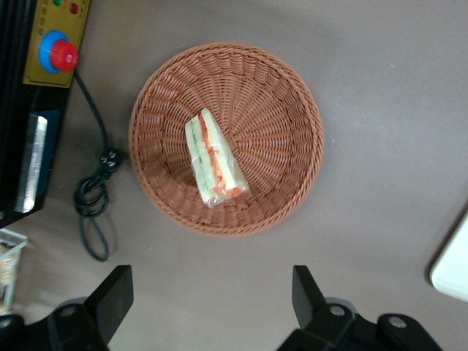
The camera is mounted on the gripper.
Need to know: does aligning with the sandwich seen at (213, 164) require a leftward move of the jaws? Yes
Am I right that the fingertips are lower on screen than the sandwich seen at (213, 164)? Yes.
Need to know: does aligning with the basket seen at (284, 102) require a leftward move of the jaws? No
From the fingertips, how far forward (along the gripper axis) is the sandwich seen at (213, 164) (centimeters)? 23.1 cm forward.
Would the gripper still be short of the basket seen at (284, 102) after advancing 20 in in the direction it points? No
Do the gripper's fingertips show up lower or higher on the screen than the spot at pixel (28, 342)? Higher.
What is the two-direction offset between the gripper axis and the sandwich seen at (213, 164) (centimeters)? 1.7 cm left, 3.4 cm up.
